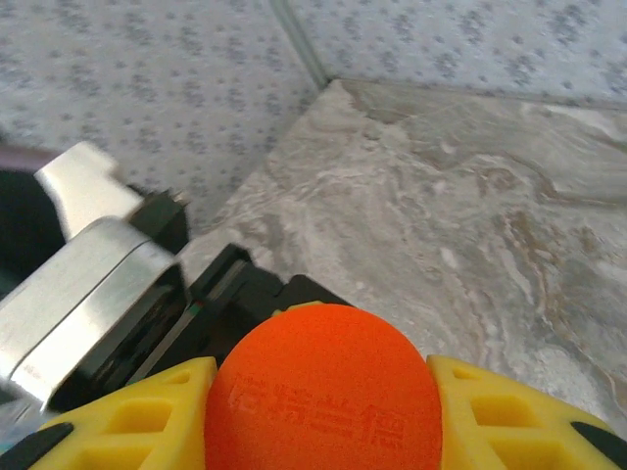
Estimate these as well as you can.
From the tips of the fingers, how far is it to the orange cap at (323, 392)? about 0.7 in
